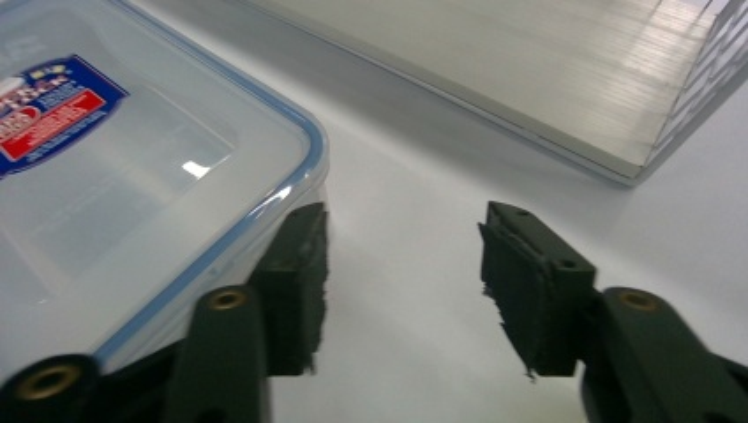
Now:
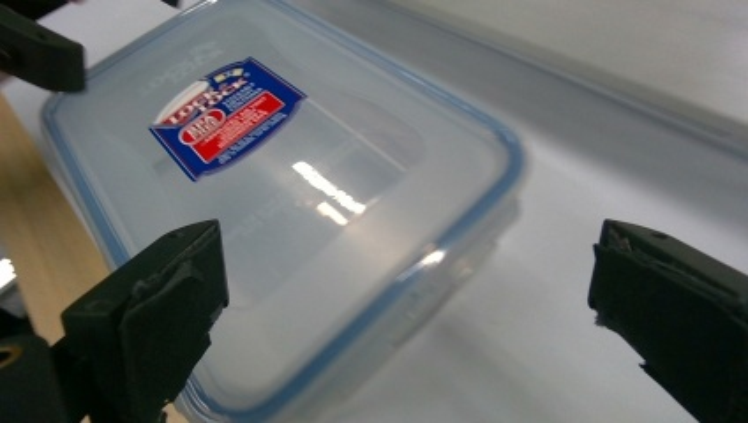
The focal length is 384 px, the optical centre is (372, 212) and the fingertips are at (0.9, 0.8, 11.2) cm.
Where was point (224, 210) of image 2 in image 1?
[31, 207]
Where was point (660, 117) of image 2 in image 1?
[477, 112]
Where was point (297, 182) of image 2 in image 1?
[111, 177]
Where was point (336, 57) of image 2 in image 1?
[164, 56]
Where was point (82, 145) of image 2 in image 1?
out of view
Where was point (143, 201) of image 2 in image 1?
out of view
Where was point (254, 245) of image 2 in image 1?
[61, 239]
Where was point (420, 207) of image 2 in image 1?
[228, 193]
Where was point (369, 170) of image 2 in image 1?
[183, 163]
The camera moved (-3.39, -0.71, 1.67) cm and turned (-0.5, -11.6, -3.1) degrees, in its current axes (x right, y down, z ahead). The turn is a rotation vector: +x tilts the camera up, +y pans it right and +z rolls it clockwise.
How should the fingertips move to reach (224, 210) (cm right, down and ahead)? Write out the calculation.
In image 1: (31, 207)
Lens distortion: small
Without the rotation = (31, 207) rotated by (0.5, 11.6, 3.1) degrees = (151, 191)
Disparity in x = 151 - 224 = -73 px
Pixels from centre = 151 - 372 = -221 px
Depth = (focal length × move right - pixels from centre × move ahead) / disparity = (384 × (-3.39) - (-221) × 1.67) / (-73) = (-1301.76 - (-369.07)) / (-73) = -932.69 / (-73) = 12.8 cm
Right of the camera = (x - centre x) × depth / focal length = (224 - 372) × 12.8 / 384 = -4.9 cm
Down from the camera = (y - centre y) × depth / focal length = (210 - 212) × 12.8 / 384 = -0.1 cm
From the fingertips = (right, down, depth) - fingertips = (-4.9, -0.1, 12.8) - (0.9, 0.8, 11.2) = (-5.8, -0.9, 1.6) cm
Would closing now pinch that exact spot? no
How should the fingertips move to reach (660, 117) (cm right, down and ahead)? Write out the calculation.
In image 1: (477, 112)
Lens distortion: small
Without the rotation = (477, 112) rotated by (0.5, 11.6, 3.1) degrees = (573, 108)
Disparity in x = 573 - 660 = -87 px
Pixels from centre = 573 - 372 = 201 px
Depth = (focal length × move right - pixels from centre × move ahead) / disparity = (384 × (-3.39) - 201 × 1.67) / (-87) = (-1301.76 - 335.67) / (-87) = -1637.43 / (-87) = 18.8 cm
Right of the camera ≈ 14.3 cm
Down from the camera ≈ -4.8 cm
From the fingertips = (right, down, depth) - fingertips = (14.3, -4.8, 18.8) - (0.9, 0.8, 11.2) = (13.4, -5.6, 7.6) cm
Would closing now pinch that exact spot? no
